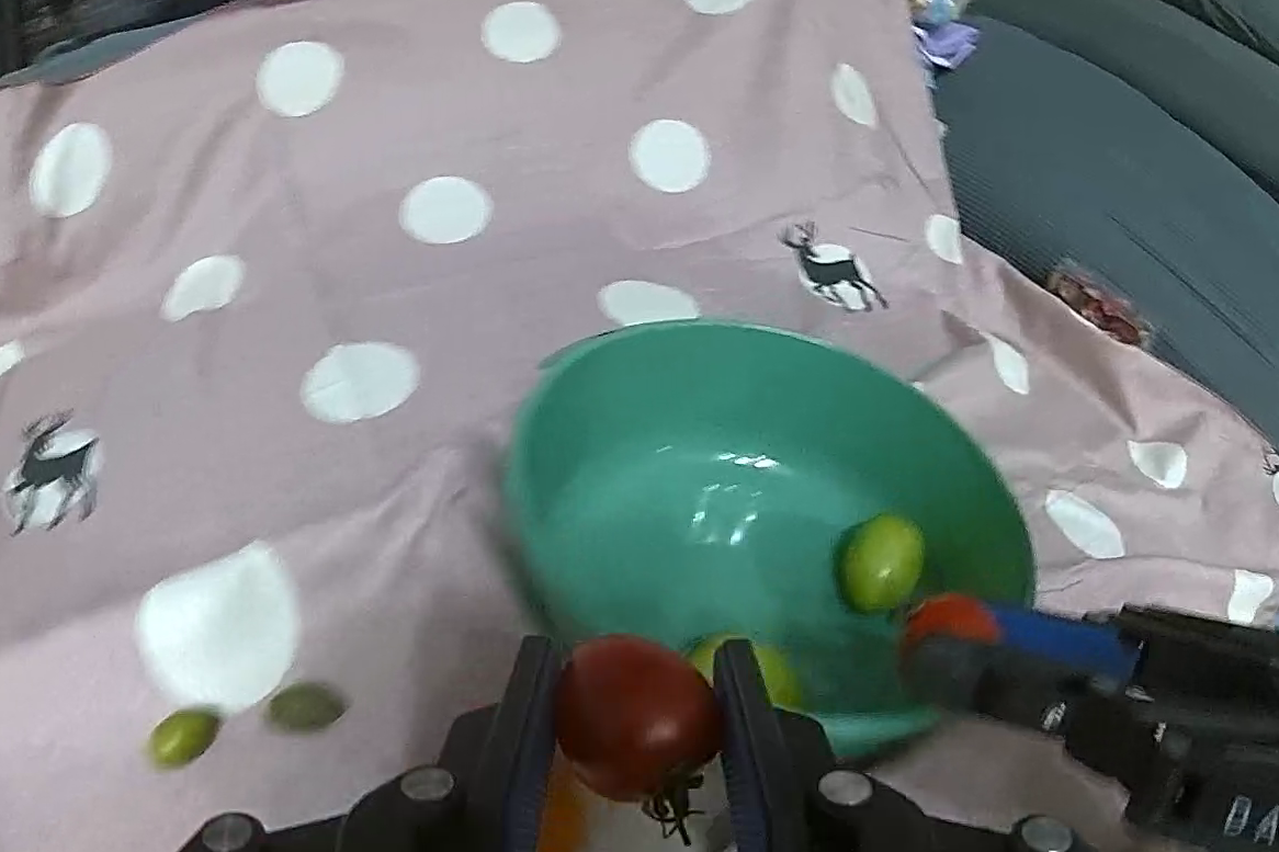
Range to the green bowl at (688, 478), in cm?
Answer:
About 33.5 centimetres
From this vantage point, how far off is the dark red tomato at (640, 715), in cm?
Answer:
About 10.4 centimetres
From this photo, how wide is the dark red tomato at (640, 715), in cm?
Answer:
About 2.7 centimetres
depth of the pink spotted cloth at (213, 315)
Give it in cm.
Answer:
About 38.5 centimetres
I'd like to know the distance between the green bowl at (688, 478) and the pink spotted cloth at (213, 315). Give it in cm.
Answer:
About 34.4 centimetres
